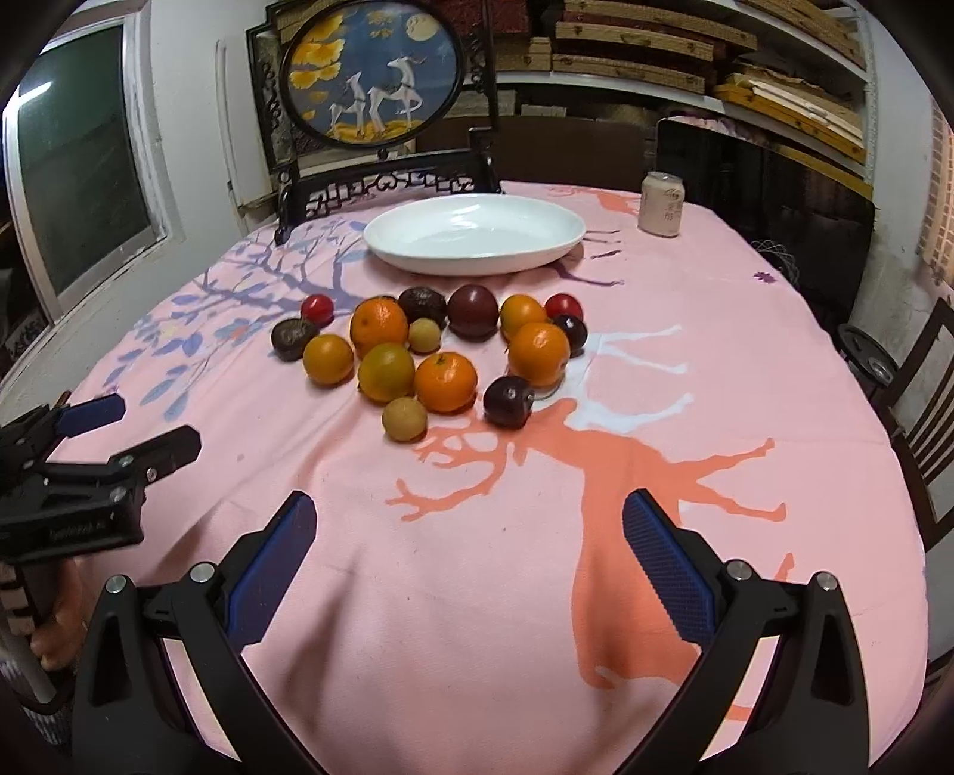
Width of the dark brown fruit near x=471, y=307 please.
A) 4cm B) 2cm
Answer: A)
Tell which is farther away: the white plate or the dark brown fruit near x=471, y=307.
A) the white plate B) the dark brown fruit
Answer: A)
